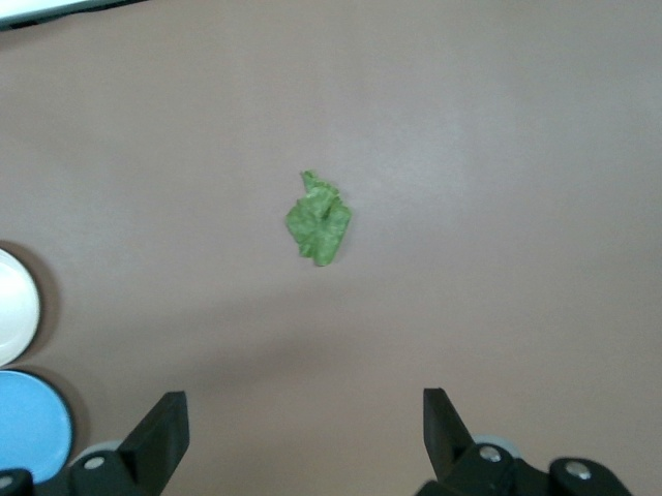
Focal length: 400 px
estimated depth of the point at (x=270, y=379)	0.617 metres
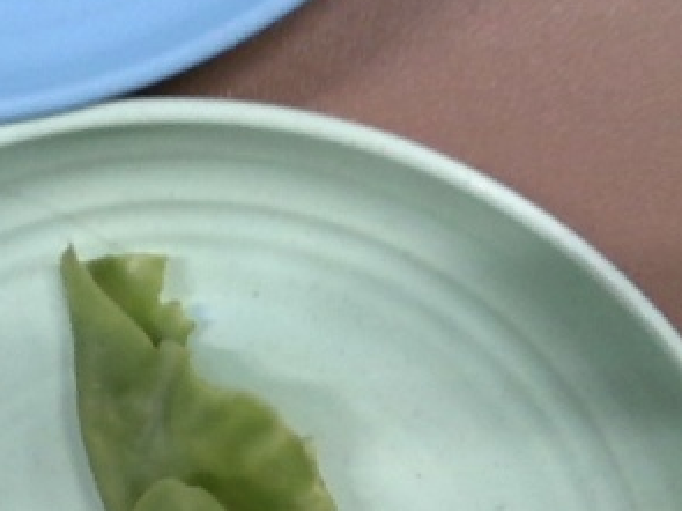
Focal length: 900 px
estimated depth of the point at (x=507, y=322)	0.142 metres
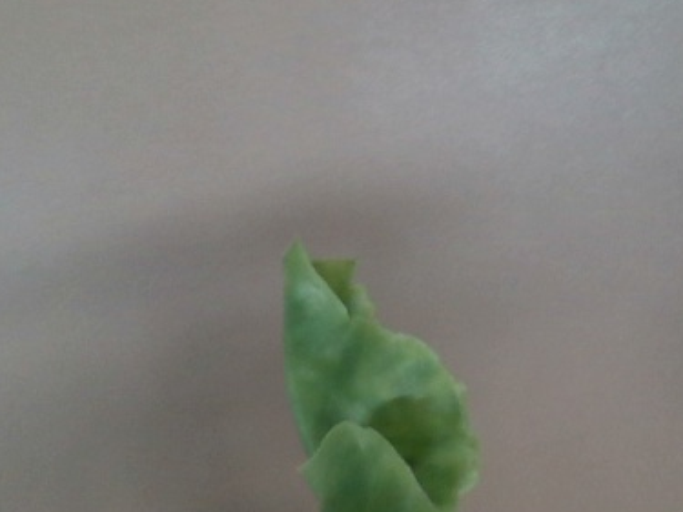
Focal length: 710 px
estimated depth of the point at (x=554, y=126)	0.344 metres
